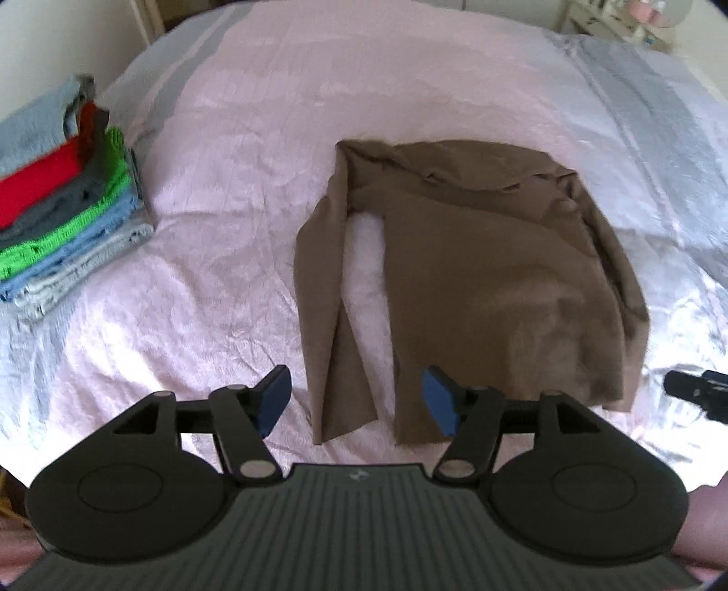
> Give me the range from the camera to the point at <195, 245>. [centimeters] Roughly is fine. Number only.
44
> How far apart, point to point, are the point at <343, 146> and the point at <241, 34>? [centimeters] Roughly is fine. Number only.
60
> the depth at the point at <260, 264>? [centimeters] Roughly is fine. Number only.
42
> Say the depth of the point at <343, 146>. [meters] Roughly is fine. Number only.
0.50
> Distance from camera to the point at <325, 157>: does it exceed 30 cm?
yes
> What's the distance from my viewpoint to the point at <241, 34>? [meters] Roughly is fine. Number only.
0.69
